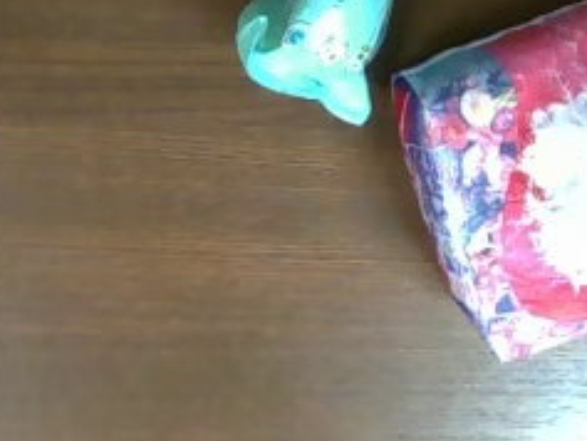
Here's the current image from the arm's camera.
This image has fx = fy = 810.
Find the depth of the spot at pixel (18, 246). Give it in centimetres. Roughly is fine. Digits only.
37
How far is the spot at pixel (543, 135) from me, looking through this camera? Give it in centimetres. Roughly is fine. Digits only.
32
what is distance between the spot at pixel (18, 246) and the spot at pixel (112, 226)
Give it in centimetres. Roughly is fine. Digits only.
4
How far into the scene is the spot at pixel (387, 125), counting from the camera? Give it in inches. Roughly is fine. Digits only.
15
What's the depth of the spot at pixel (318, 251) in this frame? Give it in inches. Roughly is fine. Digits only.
15
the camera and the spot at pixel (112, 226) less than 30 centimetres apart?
nope
